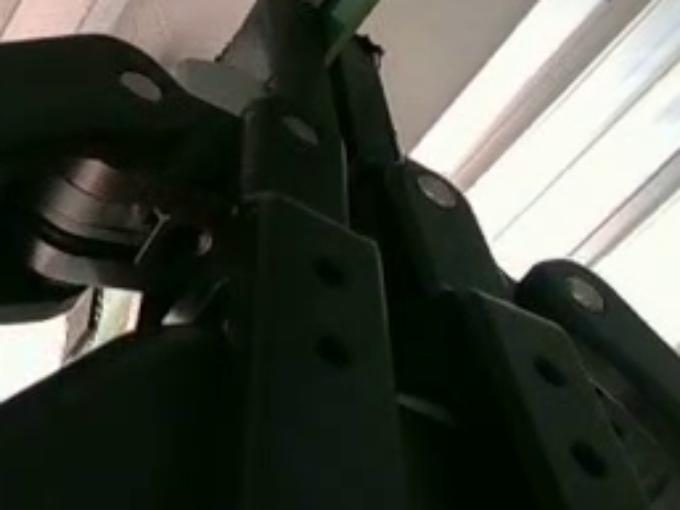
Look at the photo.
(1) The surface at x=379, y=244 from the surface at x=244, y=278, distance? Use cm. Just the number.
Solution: 3.5
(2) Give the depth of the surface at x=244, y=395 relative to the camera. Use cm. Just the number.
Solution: 7.9
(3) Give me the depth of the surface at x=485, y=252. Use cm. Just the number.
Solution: 12.6
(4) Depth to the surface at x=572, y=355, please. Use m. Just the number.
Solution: 0.104
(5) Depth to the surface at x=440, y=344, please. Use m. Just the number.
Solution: 0.107
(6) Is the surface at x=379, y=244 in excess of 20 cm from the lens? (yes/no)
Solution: No
